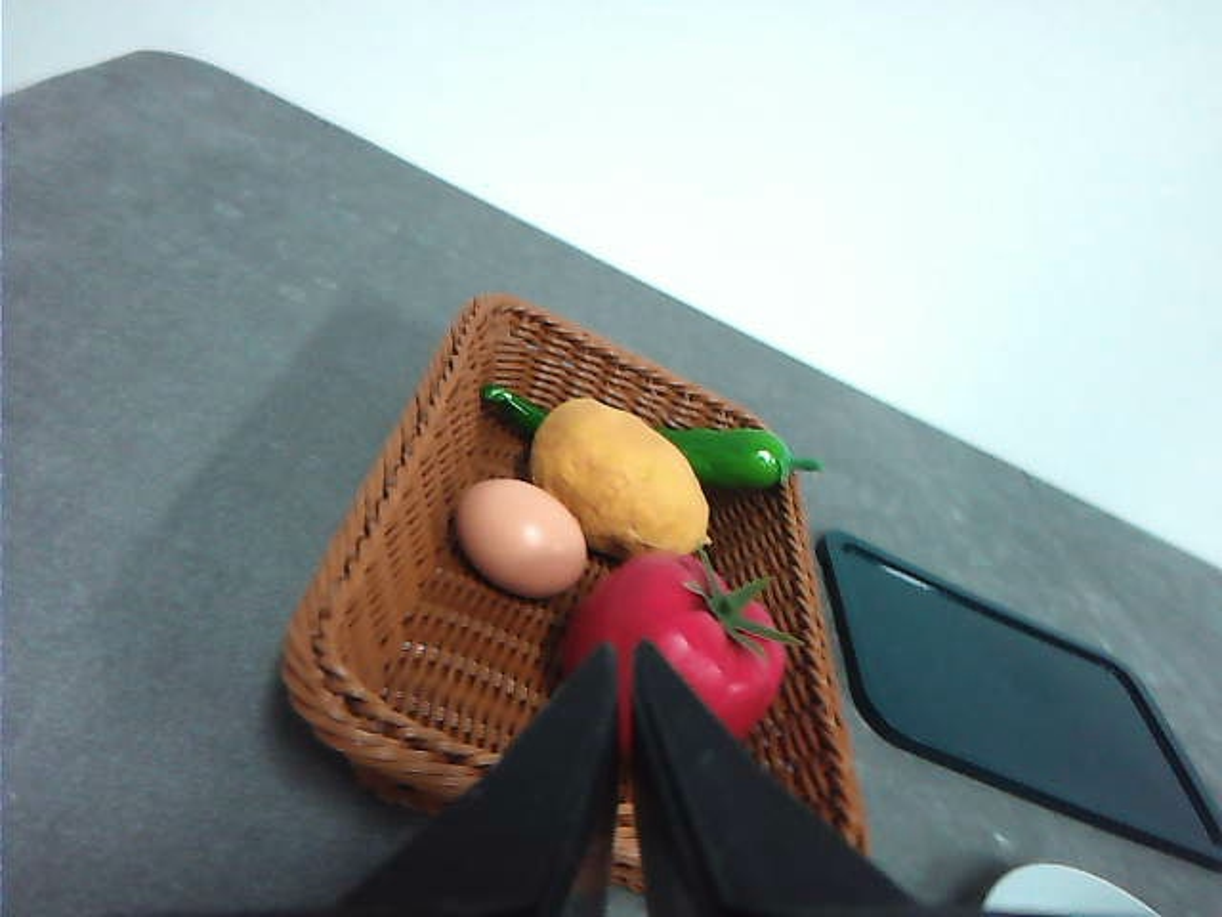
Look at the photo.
Vertical direction in the photo, the green pepper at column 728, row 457 to the basket at column 417, row 667: down.
The vertical direction in the picture that takes the green pepper to the tomato at column 669, row 600 is down.
Measured along the camera's axes, the move that sends the tomato at column 669, row 600 to where the egg at column 520, row 535 is comes to 5.8 centimetres left, 1.9 centimetres up and 4.4 centimetres forward.
To reach the basket at column 417, row 667, the tomato at column 669, row 600 would have to move horizontally in the image, toward the left.
